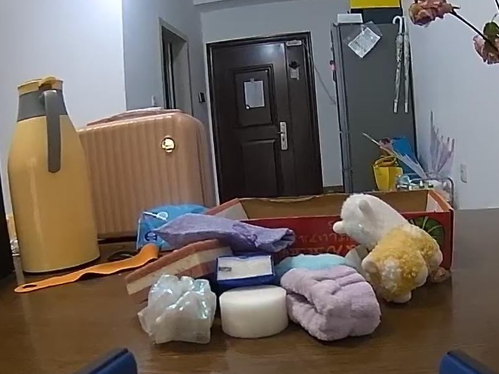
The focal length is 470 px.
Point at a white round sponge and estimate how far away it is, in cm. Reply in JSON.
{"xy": [254, 310], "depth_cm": 38.7}
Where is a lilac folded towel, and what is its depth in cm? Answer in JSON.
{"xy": [332, 301], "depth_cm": 36.1}
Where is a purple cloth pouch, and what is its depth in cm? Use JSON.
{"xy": [226, 231], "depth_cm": 47.6}
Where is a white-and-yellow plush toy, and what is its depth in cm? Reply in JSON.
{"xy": [392, 247], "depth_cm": 43.8}
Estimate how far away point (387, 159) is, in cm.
308.7
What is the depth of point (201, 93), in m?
4.856
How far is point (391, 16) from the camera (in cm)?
316.7
